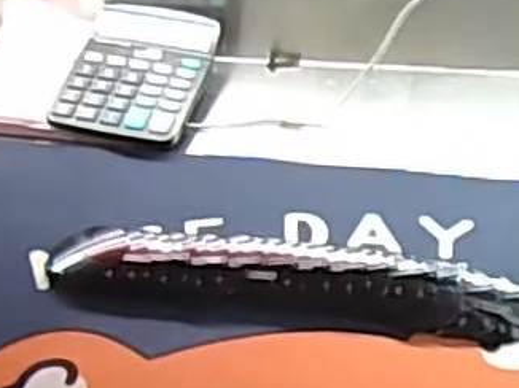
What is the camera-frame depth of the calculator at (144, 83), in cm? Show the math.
Opposite edges: (75, 59), (205, 89)
Real span parallel to the image plane ≈ 11.9 cm
Span in the image = √((205 − 75)² + (89 − 59)²) = 133 px
Focal length ≈ 1000 px
Distance = focal length × real span ÷ span in the image = 1000 × 11.9 ÷ 133 = 89.5 cm
